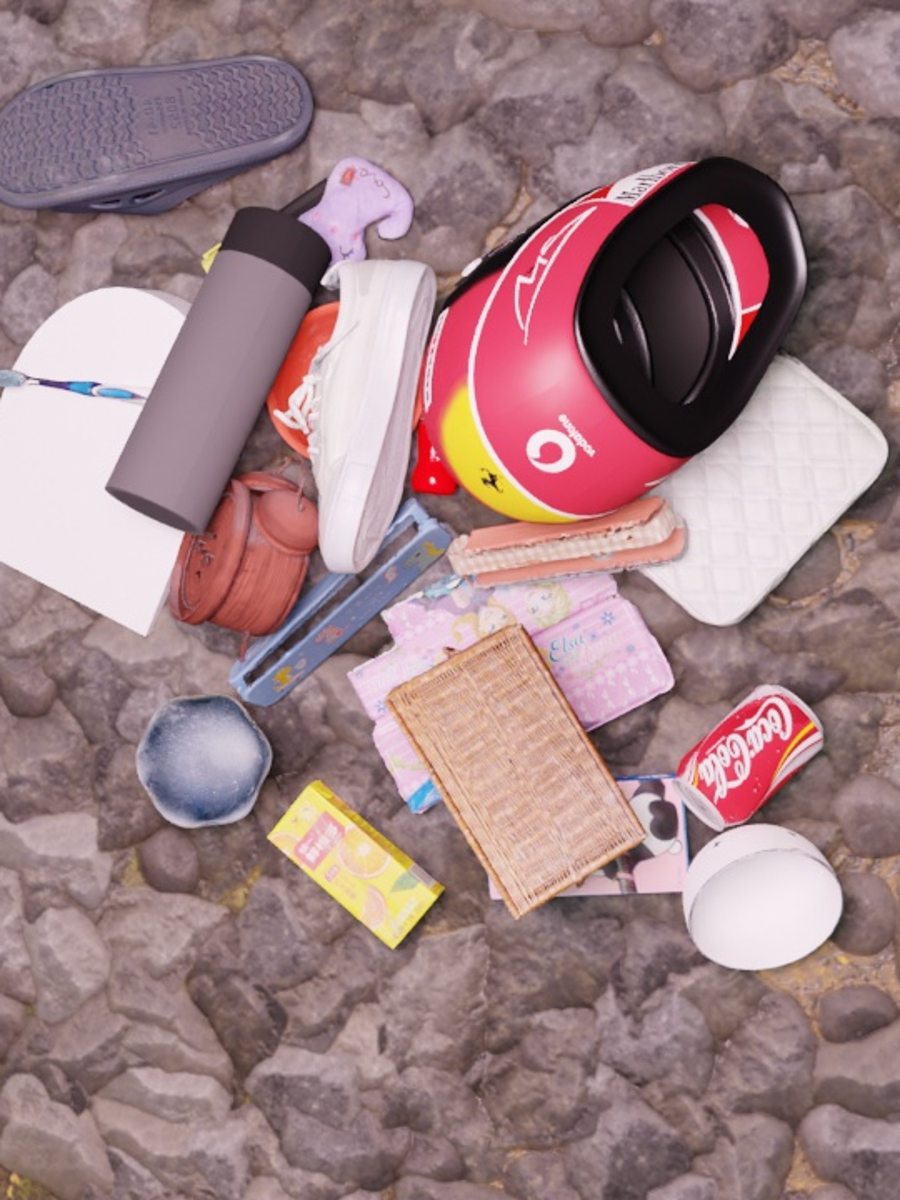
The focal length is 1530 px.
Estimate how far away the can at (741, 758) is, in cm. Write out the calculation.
Endpoints: (691, 811), (804, 702)
Physical span ≈ 11.7 cm
Apparent span = √((804 - 691)² + (811 - 702)²) = 157 px
Depth = focal length · physical span / apparent span = 1530 · 11.7 / 157 = 114.0 cm
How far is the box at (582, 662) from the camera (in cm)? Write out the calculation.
Endpoints: (372, 736), (638, 608)
Physical span ≈ 23.0 cm
Apparent span = √((638 - 372)² + (736 - 608)²) = 295 px
Depth = focal length · physical span / apparent span = 1530 · 23.0 / 295 = 119.3 cm
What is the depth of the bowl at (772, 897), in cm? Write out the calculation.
Endpoints: (682, 897), (844, 897)
Physical span ≈ 11.9 cm
Apparent span = 844 - 682 = 162 px
Depth = focal length · physical span / apparent span = 1530 · 11.9 / 162 = 112.4 cm
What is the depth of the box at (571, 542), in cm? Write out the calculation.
Endpoints: (452, 570), (684, 525)
Physical span ≈ 17.7 cm
Apparent span = √((684 - 452)² + (570 - 525)²) = 236 px
Depth = focal length · physical span / apparent span = 1530 · 17.7 / 236 = 114.8 cm
